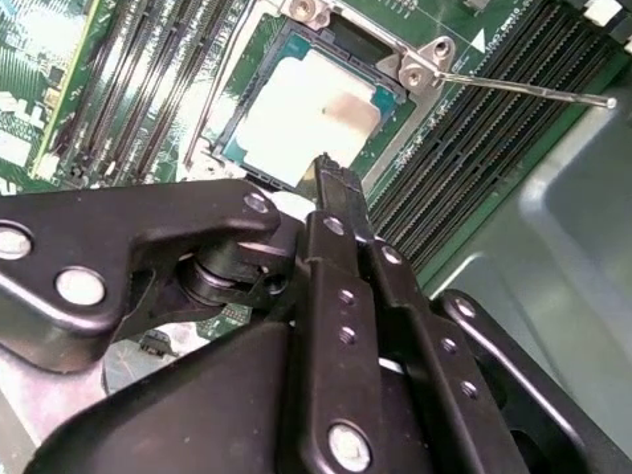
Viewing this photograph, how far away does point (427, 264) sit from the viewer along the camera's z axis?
239mm

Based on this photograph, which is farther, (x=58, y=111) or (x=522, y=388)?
(x=58, y=111)

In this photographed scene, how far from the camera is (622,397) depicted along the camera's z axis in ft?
0.493

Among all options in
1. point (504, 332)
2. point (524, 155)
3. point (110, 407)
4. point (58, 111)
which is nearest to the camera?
point (110, 407)

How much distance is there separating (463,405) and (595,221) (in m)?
0.133

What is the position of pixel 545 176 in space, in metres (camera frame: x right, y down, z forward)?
(0.092, -0.024, 0.216)

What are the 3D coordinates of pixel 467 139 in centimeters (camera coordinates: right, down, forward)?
(5.7, -3.7, 20.3)

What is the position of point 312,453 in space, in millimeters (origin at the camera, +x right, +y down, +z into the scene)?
(-1, 25, 61)

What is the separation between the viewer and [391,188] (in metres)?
0.218

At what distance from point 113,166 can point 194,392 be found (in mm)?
153

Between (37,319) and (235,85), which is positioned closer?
(37,319)

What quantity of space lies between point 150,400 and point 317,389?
2.1 centimetres

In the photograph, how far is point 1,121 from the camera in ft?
0.625

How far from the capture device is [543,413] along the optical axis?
10.4cm

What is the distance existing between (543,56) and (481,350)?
0.404 ft

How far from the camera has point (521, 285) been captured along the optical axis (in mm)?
201

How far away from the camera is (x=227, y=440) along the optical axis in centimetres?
6.4

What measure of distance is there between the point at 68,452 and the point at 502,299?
18.1cm

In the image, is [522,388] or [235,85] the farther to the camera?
[235,85]

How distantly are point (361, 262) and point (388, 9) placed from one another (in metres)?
0.099

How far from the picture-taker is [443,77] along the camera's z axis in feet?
0.612

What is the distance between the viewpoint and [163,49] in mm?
179

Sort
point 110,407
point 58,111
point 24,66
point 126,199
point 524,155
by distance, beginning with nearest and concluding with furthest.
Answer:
point 110,407 < point 126,199 < point 58,111 < point 24,66 < point 524,155
